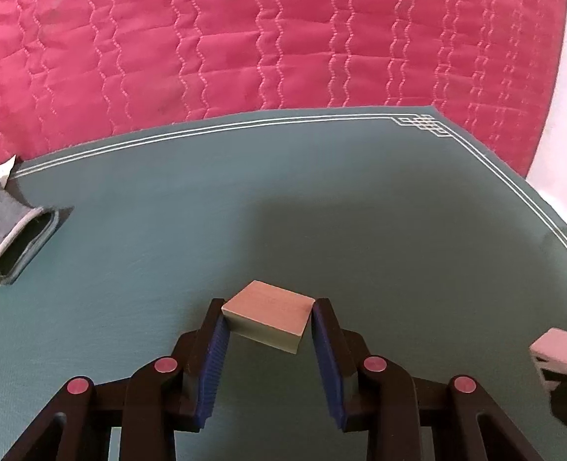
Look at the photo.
Q1. What's the length of the vector from point (437, 284) to point (90, 369) in millimeters?
A1. about 220mm

Q2. Estimate how far from the lens point (437, 284) is. In millimeters, please.
A2. about 184mm

Q3. Tell me the distance between the camera and point (90, 369). In millimeters, please.
A3. about 131mm

Q4. What margin of depth does point (294, 100) have over point (215, 41) in millimeters?
A4. about 77mm

Q5. Tell me the distance between the camera and point (304, 290). In millimeters, please.
A5. about 181mm

Q6. what is distance of point (509, 312) to the camera
In millimeters, please.
A6. about 165mm

